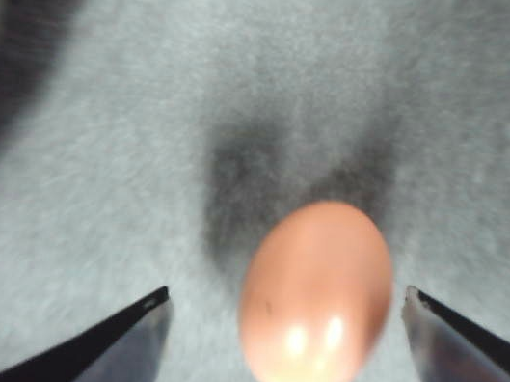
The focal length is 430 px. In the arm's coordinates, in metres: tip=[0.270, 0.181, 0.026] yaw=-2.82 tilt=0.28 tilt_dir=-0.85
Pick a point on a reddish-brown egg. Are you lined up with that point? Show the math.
Reddish-brown egg: at (317, 298)
Spot straight below the gripper: (288, 297)
Gap right in the picture ≈ 0.010 m
Gap up in the picture ≈ 0.007 m
Picture right, in the arm's axes = (cos(yaw), sin(yaw)) = (cos(-2.82), sin(-2.82)) = (-0.949, -0.316)
Picture up, in the arm's axes = (-sin(yaw), cos(yaw)) = (0.316, -0.949)
Move = gap right · picture right + gap up · picture up = 0.010 · (-0.949, -0.316) + 0.007 · (0.316, -0.949) = (-0.007, -0.010) m
Target = tip + move = (0.270, 0.181) + (-0.007, -0.010) = (0.263, 0.171) m
Length of the move = √((-0.007)² + (-0.010)²) = 0.012 m
Lined up (within 0.02 m)? 0.012 < 0.02, so yes
